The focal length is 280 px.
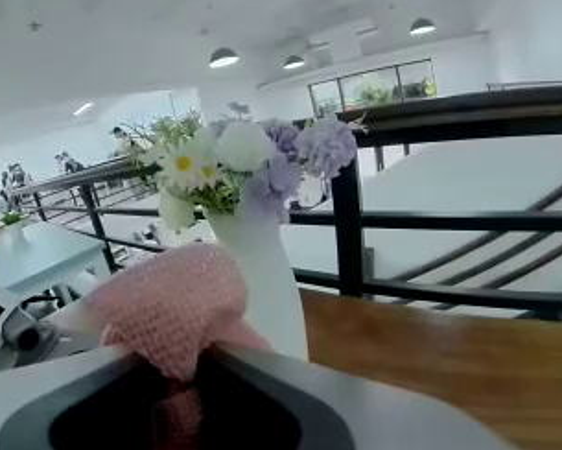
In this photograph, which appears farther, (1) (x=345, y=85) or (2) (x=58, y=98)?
(1) (x=345, y=85)

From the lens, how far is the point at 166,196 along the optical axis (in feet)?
0.741

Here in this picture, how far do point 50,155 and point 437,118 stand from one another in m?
5.717

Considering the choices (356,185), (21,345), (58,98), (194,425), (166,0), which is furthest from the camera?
(166,0)

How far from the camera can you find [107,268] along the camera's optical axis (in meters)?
0.931

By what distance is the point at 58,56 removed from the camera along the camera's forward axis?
2.877 m

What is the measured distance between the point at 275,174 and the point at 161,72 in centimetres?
570.1

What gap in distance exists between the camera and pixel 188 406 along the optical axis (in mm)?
98

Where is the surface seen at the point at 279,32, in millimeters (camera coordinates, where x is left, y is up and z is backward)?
(-217, 4728, -6171)

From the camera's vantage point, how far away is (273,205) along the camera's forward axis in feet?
0.722

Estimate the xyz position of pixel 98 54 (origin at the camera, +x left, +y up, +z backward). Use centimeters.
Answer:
(284.8, 288.6, -342.6)

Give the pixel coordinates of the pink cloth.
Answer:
(172,296)

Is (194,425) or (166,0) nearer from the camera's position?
(194,425)

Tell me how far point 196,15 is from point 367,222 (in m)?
5.713

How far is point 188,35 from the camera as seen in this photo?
4.809 metres

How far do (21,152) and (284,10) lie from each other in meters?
6.146

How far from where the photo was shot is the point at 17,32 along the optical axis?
7.283 ft

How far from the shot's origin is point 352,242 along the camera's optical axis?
0.693 metres
